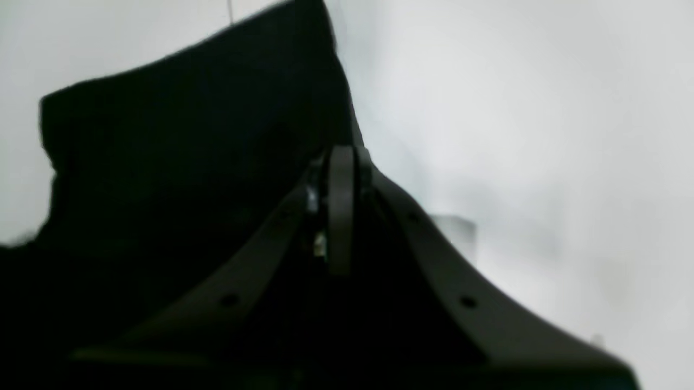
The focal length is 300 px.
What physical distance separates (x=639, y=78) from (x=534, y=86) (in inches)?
2.08

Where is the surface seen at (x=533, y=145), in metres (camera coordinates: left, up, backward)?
(-0.104, 0.028, -0.166)

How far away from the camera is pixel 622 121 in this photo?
0.521 feet

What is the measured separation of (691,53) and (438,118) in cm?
13.4

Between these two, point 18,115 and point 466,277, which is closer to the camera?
point 466,277

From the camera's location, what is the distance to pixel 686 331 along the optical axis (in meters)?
0.152

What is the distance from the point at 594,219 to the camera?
0.532 ft

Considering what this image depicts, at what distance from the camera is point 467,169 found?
0.171 meters

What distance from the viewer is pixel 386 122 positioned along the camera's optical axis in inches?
7.11

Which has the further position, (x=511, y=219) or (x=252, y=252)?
(x=511, y=219)

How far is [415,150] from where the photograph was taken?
177 millimetres

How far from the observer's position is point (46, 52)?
20.1 centimetres

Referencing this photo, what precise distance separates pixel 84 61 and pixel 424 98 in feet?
0.747

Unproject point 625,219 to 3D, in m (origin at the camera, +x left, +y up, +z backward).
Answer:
(-0.151, -0.013, -0.160)

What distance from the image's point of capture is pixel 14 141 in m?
0.205

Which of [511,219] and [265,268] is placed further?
[511,219]

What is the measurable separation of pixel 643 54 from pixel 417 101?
0.122m

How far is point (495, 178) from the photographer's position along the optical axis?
0.169 metres

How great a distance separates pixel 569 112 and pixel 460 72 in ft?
0.206

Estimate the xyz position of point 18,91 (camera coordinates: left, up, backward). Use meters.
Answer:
(0.230, 0.073, -0.203)

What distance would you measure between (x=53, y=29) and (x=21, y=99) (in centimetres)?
5.4
